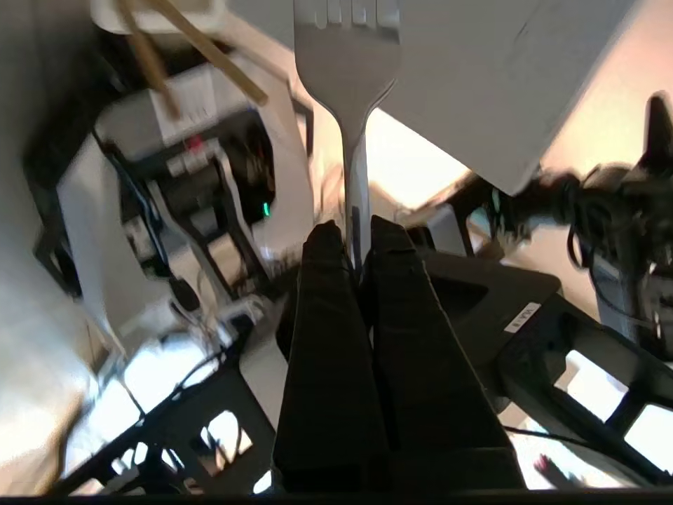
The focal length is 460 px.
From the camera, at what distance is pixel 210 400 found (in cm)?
46.3

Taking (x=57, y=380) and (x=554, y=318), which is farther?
(x=57, y=380)

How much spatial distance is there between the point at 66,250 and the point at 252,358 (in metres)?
0.444

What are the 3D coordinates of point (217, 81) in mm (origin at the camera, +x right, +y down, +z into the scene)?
(-181, -258, 675)

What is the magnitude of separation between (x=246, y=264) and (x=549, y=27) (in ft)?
2.551

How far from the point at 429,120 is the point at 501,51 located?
5.2 cm

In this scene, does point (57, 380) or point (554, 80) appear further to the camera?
point (57, 380)

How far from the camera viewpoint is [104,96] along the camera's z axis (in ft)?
2.096

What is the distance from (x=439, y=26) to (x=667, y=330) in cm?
51.6

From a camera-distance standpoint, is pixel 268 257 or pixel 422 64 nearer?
pixel 422 64

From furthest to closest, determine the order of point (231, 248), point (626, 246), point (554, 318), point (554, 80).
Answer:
point (231, 248) → point (626, 246) → point (554, 318) → point (554, 80)

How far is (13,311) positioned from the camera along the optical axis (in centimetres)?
96.2

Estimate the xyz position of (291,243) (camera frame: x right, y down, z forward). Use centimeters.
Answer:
(-11.6, -2.2, 112.2)

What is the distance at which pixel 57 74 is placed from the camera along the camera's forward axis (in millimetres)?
719

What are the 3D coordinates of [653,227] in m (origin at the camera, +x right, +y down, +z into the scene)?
(0.357, -0.028, 0.529)

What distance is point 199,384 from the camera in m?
0.463

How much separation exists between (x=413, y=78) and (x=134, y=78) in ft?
1.785

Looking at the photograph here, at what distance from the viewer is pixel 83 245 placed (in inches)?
28.64

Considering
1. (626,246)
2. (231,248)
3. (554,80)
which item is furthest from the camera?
(231,248)

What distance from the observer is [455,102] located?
0.835 ft

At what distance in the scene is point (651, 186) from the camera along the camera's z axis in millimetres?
516

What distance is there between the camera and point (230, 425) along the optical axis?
479mm

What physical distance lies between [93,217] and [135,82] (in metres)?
0.222
